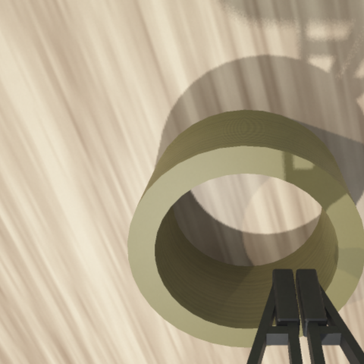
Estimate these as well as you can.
How far to go forward till I'm level with the roll of tape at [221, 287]? -> 52 millimetres.
What side-to-side motion aligns the claw with the roll of tape? -> Left: 29 millimetres.
